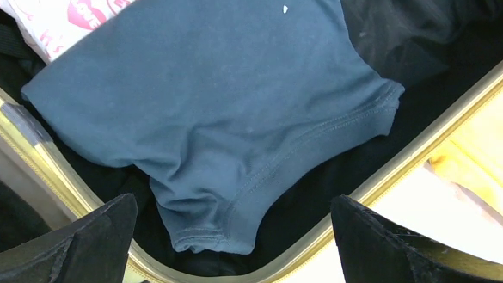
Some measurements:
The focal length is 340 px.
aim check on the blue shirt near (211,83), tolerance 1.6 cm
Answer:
nope
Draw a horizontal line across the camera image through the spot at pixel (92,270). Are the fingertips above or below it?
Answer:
above
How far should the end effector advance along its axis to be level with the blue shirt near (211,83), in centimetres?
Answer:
roughly 12.9 cm
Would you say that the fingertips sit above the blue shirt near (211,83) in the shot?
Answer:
nope
